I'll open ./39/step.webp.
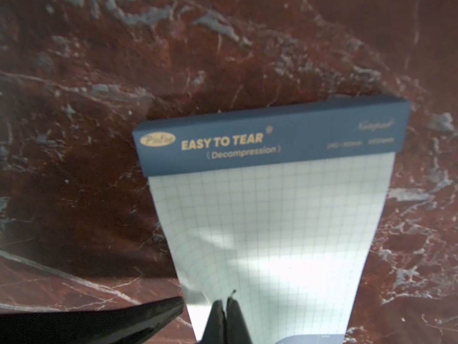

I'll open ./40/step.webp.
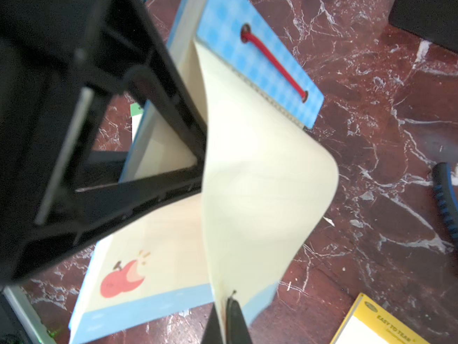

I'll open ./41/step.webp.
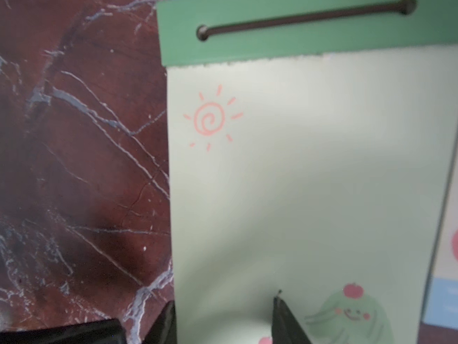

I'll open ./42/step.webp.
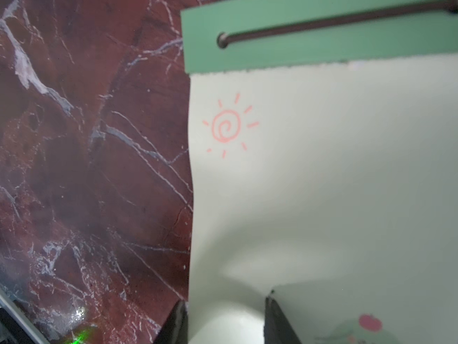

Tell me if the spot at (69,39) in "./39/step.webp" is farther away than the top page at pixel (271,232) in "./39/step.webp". No.
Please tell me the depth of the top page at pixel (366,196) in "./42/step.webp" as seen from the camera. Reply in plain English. Estimated at 73 millimeters.
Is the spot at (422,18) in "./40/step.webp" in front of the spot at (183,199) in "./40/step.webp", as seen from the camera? No.
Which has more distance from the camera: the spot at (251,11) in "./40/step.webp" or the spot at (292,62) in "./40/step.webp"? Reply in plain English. The spot at (292,62) in "./40/step.webp", it's more distant.
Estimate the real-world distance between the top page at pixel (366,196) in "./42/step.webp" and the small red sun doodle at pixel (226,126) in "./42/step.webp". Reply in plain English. Best guess: 51 millimeters.
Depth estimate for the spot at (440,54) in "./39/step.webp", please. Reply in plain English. Around 83 millimeters.
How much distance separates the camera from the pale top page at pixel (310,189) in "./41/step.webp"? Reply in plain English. Somewhere near 85 millimeters.
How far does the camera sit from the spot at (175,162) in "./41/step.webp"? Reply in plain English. Approximately 98 millimeters.
